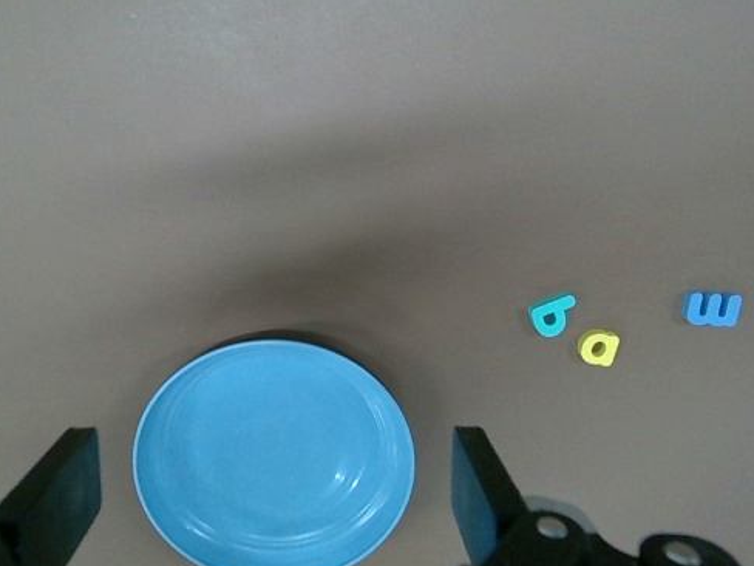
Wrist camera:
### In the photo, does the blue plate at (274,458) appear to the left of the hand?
yes

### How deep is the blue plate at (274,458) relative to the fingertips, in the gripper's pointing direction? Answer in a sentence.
Projected onto the approach axis, the distance from the fingertips to the blue plate at (274,458) comes to 26.3cm.

